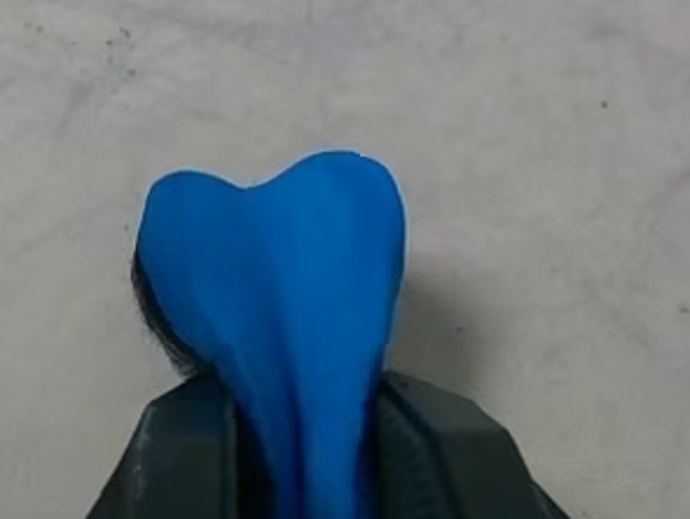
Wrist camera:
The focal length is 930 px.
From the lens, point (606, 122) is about 162 mm away.
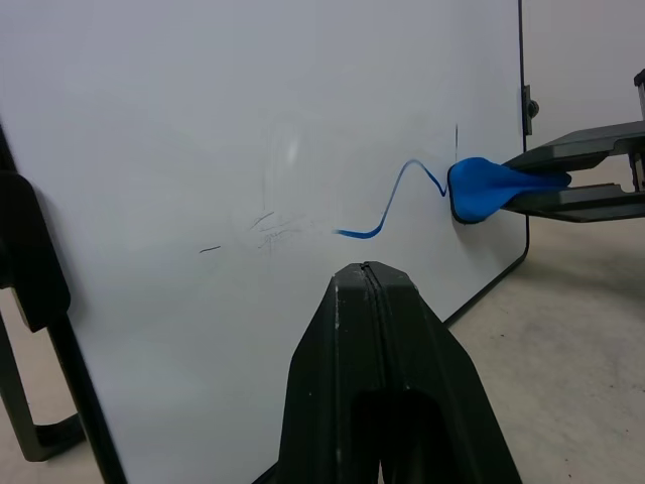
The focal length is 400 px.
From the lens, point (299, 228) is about 152 mm away.
